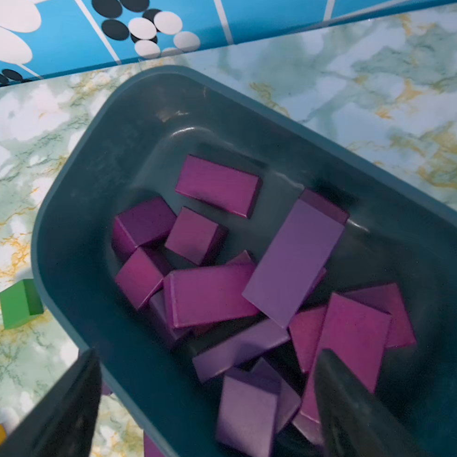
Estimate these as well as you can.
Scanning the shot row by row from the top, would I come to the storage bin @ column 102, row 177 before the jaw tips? yes
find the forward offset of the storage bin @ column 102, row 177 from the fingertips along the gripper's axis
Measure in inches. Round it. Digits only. 6
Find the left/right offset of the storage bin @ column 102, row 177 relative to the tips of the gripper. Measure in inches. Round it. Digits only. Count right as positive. -3
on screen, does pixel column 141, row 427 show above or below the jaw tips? below
